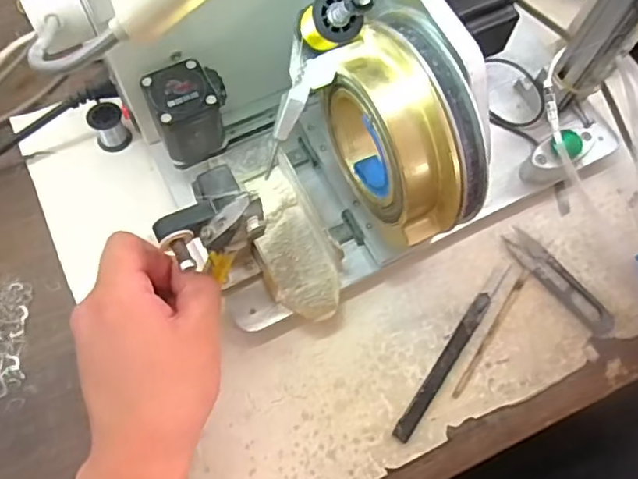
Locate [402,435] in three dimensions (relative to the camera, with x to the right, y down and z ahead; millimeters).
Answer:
(58, 138, 408)

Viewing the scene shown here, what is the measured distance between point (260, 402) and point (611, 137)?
1.168ft

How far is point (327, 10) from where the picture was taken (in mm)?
291

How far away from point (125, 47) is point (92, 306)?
0.17m

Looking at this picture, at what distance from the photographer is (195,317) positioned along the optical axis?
0.33 meters

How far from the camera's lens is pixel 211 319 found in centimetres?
33.6

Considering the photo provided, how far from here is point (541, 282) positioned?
0.45 m

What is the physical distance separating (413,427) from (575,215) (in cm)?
22.0

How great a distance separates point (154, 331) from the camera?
31.1cm

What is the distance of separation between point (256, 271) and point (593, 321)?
0.26 m

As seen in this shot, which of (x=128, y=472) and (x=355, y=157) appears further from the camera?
(x=355, y=157)

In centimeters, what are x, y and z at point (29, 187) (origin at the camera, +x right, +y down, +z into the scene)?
(-23.3, -4.2, 46.6)

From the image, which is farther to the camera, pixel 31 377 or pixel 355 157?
pixel 31 377

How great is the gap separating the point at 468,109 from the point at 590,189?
0.26 metres

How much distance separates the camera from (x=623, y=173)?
19.08 inches

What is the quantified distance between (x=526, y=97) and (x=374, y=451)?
31.1 cm

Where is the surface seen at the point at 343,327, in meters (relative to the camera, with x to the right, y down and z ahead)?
(0.019, 0.066, 0.439)

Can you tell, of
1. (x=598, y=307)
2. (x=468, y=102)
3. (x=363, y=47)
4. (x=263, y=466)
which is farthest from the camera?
(x=598, y=307)

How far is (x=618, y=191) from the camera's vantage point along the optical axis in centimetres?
48.6

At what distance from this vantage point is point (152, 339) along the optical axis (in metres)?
0.31

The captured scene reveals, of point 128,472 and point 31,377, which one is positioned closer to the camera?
point 128,472

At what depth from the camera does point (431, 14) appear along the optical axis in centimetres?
28.2

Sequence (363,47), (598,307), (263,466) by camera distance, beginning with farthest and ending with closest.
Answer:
(598,307)
(263,466)
(363,47)
